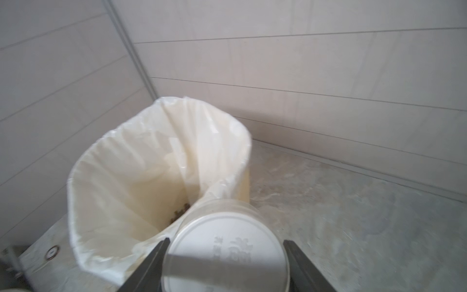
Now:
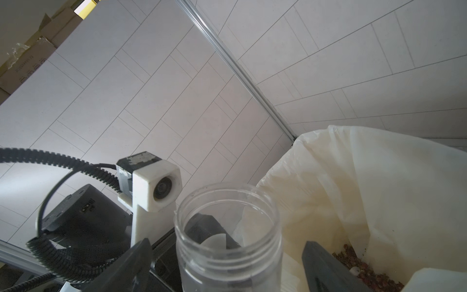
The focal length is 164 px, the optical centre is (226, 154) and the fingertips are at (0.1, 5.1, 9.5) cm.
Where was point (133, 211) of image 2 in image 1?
out of view
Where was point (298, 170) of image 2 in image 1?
[153, 129]
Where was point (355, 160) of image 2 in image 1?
[197, 132]
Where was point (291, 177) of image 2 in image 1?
[145, 134]
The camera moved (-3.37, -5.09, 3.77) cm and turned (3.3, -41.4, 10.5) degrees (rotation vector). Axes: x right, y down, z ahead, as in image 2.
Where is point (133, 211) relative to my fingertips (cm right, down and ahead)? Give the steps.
In image 1: out of view, so can't triangulate
Depth by eye ≈ 14.3 cm
Right of the camera ≈ -8.1 cm
Down from the camera ≈ 4.6 cm
Offset = (right, down, depth) - fingertips = (-8.1, 4.6, 14.3) - (0.1, 5.1, 9.5) = (-8.2, -0.5, 4.8) cm
Would the fingertips close on that exact spot? no
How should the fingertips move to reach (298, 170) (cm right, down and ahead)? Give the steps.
In image 1: (153, 129)
Lens distortion: small, but non-square pixels can throw off triangulation
Depth by eye ≈ 31.4 cm
Right of the camera ≈ 13.9 cm
Down from the camera ≈ 2.8 cm
Offset = (right, down, depth) - fingertips = (13.9, 2.8, 31.4) - (0.1, 5.1, 9.5) = (13.8, -2.3, 21.9) cm
Would the fingertips close on that exact spot? no
